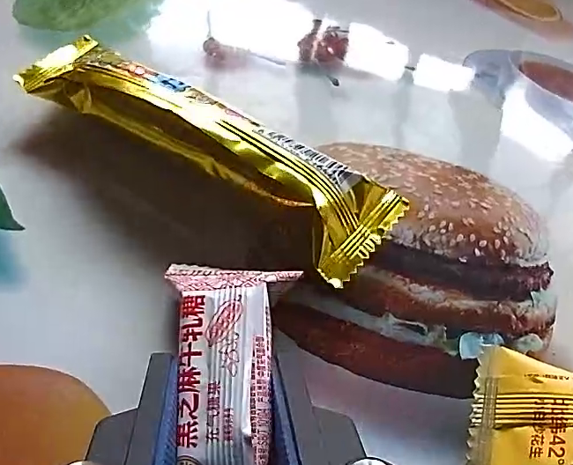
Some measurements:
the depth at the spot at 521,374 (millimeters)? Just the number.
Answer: 120
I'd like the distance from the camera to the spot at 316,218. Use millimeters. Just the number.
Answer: 141
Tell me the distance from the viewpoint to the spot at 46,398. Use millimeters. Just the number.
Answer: 121
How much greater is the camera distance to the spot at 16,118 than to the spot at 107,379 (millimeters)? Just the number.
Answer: 51
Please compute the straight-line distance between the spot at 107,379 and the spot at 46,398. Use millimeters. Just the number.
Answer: 17
